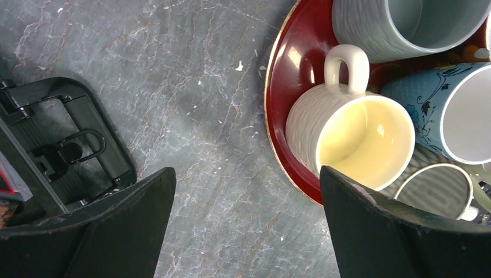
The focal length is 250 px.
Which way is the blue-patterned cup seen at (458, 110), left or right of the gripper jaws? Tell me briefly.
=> Hmm, right.
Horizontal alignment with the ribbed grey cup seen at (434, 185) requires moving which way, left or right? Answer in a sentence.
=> That's right.
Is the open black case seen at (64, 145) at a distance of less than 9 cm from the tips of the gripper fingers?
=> No.
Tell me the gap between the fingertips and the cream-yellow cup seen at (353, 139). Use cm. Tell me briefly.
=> Estimated at 16.4 cm.
